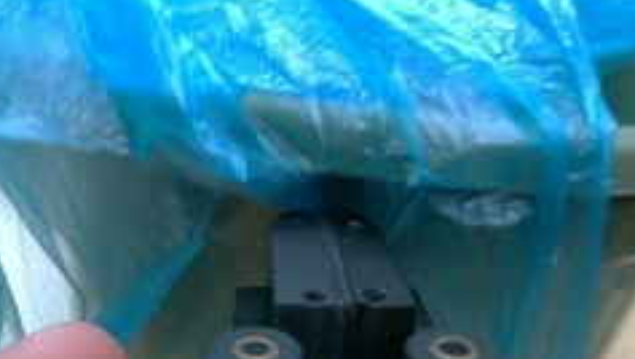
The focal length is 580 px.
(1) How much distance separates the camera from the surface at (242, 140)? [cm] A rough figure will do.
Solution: 11 centimeters
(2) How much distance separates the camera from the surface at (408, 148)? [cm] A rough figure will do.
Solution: 10 centimeters
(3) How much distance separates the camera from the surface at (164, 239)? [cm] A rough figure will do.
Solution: 13 centimeters
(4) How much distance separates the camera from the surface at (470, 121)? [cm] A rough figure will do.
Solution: 10 centimeters
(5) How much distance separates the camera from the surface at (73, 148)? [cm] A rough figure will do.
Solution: 12 centimeters
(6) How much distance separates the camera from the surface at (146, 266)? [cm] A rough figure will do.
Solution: 13 centimeters
